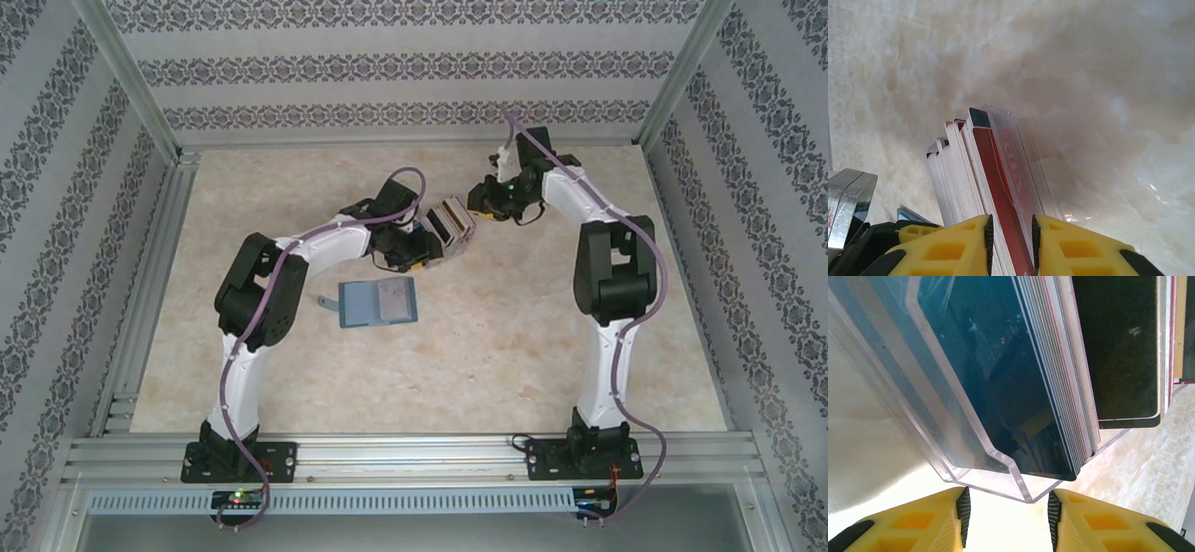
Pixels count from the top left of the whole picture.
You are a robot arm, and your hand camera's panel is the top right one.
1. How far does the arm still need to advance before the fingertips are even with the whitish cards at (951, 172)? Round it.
2 inches
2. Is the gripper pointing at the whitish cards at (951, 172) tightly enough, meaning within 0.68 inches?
No
